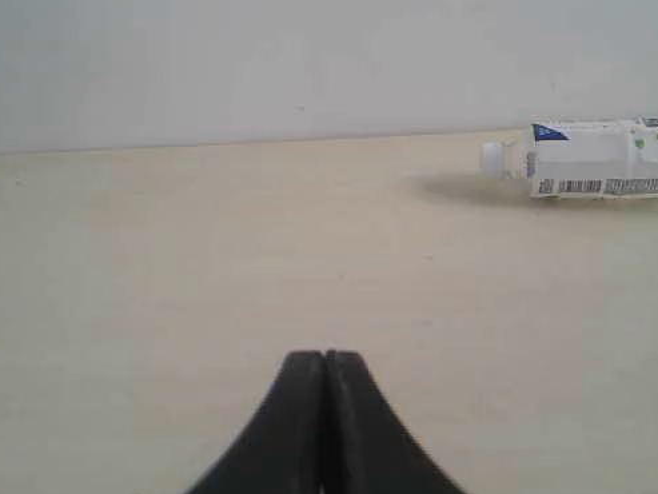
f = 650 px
<question>Which sits in front relative to the camera, the white-blue bottle at (626, 158) or the spot at pixel (559, 18)?</question>
<answer>the white-blue bottle at (626, 158)</answer>
<question>Does the spot at pixel (573, 290) appear deeper in the image than the spot at pixel (286, 151)? Yes or no?</question>
<answer>no</answer>
<question>I want to know how far the spot at pixel (116, 325) is from the camera. (Unit: mm)</question>
<answer>about 445 millimeters</answer>
<question>Let me know the depth of the spot at pixel (4, 302). (Unit: mm)</question>
<answer>about 475 millimeters</answer>
<question>How far away does the spot at pixel (551, 381) sit from the point where this was shot in mm?</question>
<answer>about 378 millimeters</answer>
